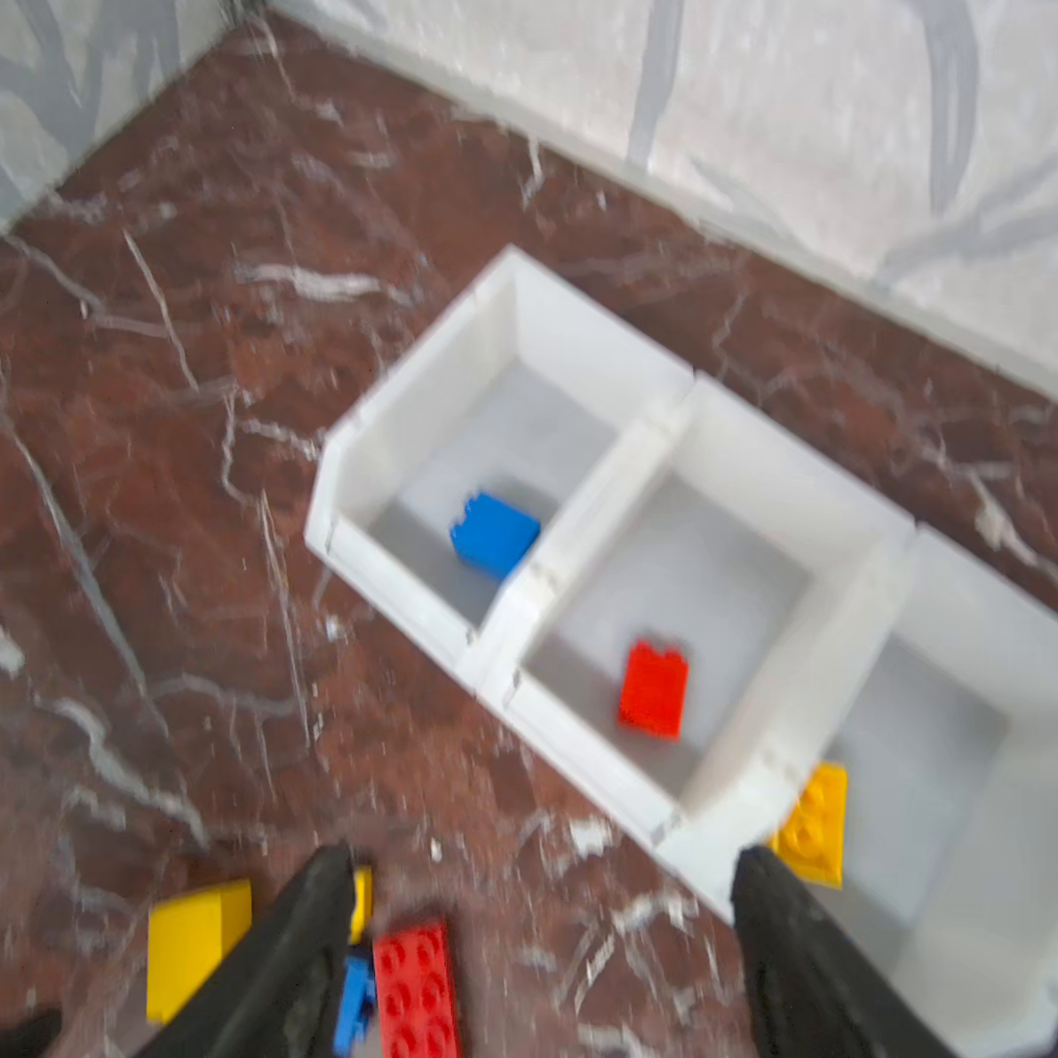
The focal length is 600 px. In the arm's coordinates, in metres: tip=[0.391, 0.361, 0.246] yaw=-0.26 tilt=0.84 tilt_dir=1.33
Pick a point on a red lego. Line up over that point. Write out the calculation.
Red lego: pixel (412, 966)
Spot straight below the gripper: (536, 809)
Offset right in the picture ≈ -0.056 m
Offset up in the picture ≈ -0.061 m
Picture right, in the arm's axes = (cos(yaw), sin(yaw)) = (cos(-0.26), sin(-0.26)) = (0.966, -0.257)
Picture up, in the arm's axes = (-sin(yaw), cos(yaw)) = (0.257, 0.966)
Move = offset right × picture right + offset up × picture up = -0.056 × (0.966, -0.257) + (-0.061) × (0.257, 0.966) = (-0.070, -0.045) m
New position = tip + move = (0.391, 0.361) + (-0.070, -0.045) = (0.321, 0.316) m
Distance to move = √((-0.070)² + (-0.045)²) = 0.083 m
Lined up already (within 0.02 m)? 0.083 ≥ 0.02, so no
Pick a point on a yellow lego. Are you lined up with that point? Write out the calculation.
Yellow lego: pixel (199, 922)
Spot straight below the gripper: (536, 809)
Offset right in the picture ≈ -0.149 m
Offset up in the picture ≈ -0.042 m
Picture right, in the arm's axes = (cos(yaw), sin(yaw)) = (cos(-0.26), sin(-0.26)) = (0.966, -0.257)
Picture up, in the arm's axes = (-sin(yaw), cos(yaw)) = (0.257, 0.966)
Move = offset right × picture right + offset up × picture up = -0.149 × (0.966, -0.257) + (-0.042) × (0.257, 0.966) = (-0.155, -0.002) m
New position = tip + move = (0.391, 0.361) + (-0.155, -0.002) = (0.236, 0.359) m
Distance to move = √((-0.155)² + (-0.002)²) = 0.155 m
Lined up (within 0.02 m)? 0.155 ≥ 0.02, so no
